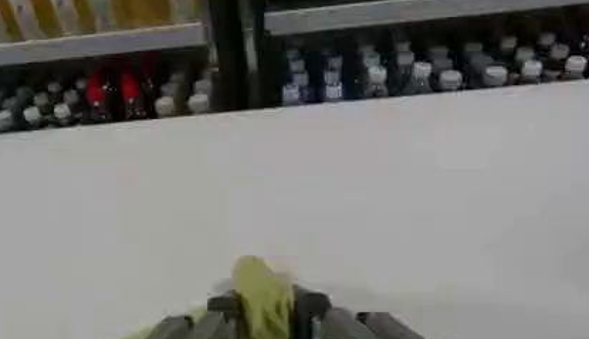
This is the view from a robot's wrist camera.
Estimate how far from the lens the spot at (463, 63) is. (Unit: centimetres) ~89.1 centimeters.
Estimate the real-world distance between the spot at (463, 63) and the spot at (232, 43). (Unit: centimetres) ~42.0 centimeters.
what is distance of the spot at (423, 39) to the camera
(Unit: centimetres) ~92.5 centimeters.
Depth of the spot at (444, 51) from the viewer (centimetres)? ~88.8 centimeters.
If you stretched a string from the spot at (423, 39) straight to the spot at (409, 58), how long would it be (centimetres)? ~8.6 centimeters.
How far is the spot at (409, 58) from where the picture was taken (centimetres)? ~86.6 centimeters.
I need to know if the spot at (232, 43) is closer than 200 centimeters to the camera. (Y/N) Y.
